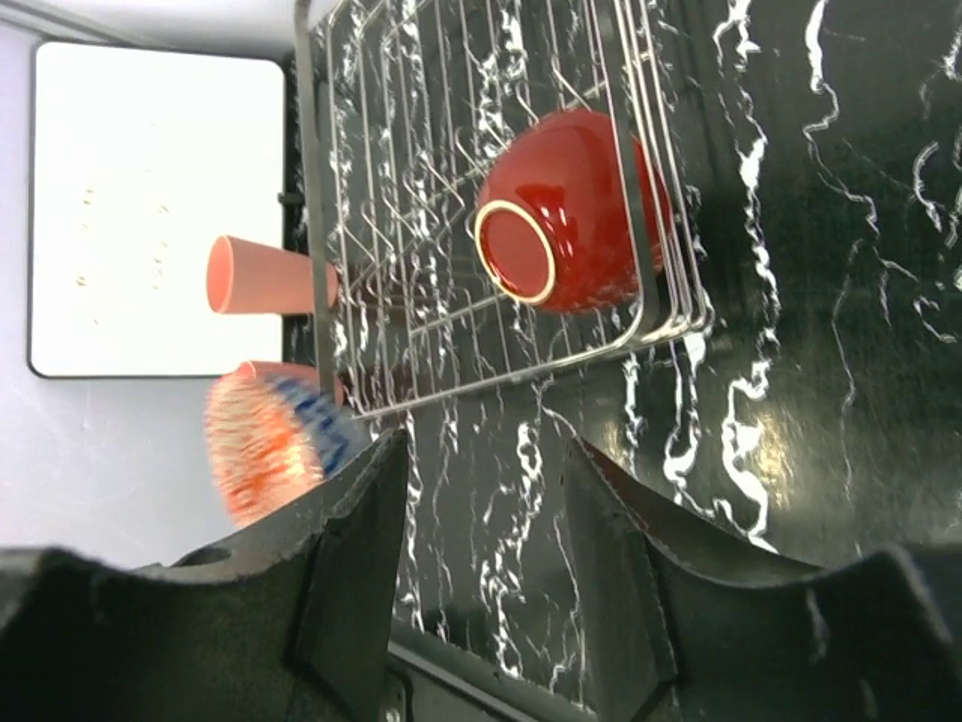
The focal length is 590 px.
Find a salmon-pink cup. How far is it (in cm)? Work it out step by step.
Pixel: (251, 277)
Edges: (260, 244), (260, 312)
Size in pixels = 312 - 244 = 68 px
Physical size ≈ 7.2 cm
Distance from the camera = focal length * physical size / size in pixels = 590 * 7.2 / 68 = 62.5 cm
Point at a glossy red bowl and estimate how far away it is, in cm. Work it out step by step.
Pixel: (552, 236)
Edges: (534, 126), (565, 310)
Size in pixels = sqrt((565 - 534)^2 + (310 - 126)^2) = 187 px
Physical size ≈ 10.0 cm
Distance from the camera = focal length * physical size / size in pixels = 590 * 10.0 / 187 = 31.6 cm
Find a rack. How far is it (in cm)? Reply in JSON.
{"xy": [418, 89], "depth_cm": 58.3}
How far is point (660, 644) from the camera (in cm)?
6.3
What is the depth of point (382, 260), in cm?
62.3
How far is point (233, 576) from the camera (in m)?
0.061
